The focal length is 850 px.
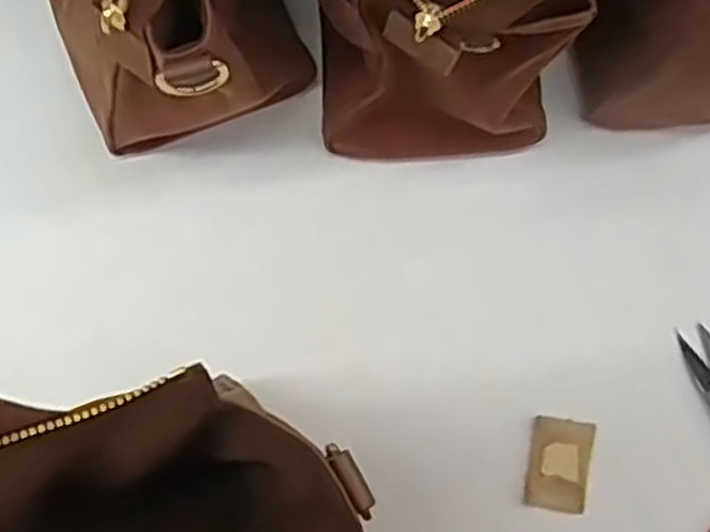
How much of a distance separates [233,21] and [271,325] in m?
0.177

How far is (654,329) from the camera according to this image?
479 mm

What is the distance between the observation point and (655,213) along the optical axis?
51.9 centimetres

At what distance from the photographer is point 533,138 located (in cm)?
48.0

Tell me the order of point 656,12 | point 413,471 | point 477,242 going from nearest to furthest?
point 656,12 < point 413,471 < point 477,242

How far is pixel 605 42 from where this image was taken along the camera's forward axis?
1.526ft

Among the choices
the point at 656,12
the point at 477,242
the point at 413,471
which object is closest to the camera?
the point at 656,12

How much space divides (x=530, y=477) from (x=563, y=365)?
0.073 metres

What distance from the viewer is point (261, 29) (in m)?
0.441

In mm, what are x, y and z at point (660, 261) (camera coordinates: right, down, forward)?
(181, -3, 504)

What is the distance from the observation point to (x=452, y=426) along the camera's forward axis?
1.557 ft

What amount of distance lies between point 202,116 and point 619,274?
258mm

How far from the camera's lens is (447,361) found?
1.621 feet

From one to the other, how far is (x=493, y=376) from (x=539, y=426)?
0.048 metres

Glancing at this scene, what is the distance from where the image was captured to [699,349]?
18.47 inches

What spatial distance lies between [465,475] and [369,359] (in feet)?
0.281

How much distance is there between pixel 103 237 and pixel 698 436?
353mm

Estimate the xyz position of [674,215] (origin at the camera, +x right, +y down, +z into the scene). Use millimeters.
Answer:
(196, -31, 519)

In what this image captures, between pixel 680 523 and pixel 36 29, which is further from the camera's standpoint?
pixel 36 29

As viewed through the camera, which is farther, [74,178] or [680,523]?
[74,178]

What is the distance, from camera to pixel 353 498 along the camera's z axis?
0.907 ft

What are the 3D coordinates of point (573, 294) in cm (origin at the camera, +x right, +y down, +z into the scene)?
(13.0, 1.7, 50.4)

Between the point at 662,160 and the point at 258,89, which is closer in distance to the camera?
the point at 258,89
